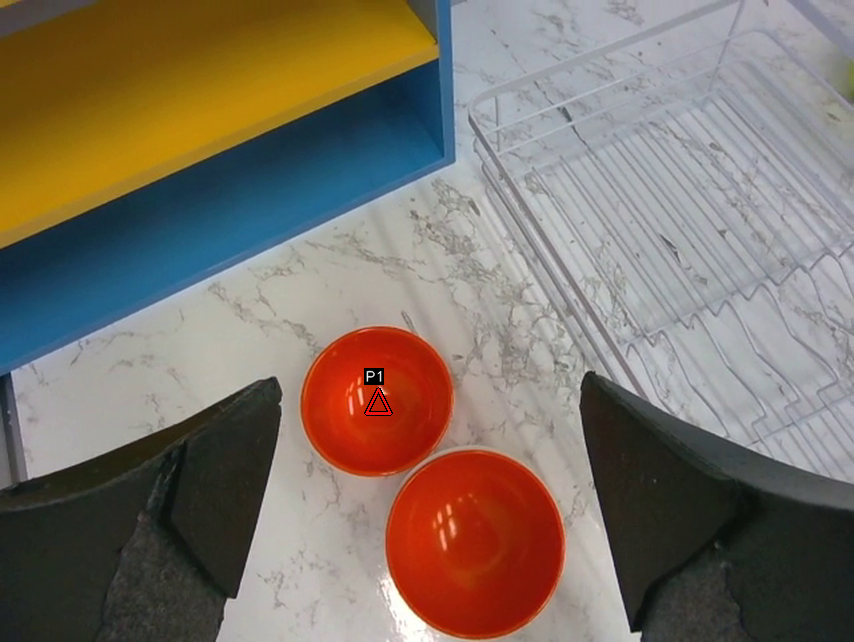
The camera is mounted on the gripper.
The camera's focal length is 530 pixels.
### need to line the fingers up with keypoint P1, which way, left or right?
In this image, keypoint P1 sits on the gripper's left.

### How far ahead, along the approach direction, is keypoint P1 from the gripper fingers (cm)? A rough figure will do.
Along the tool axis, keypoint P1 sits beyond the tool tip by 14 centimeters.

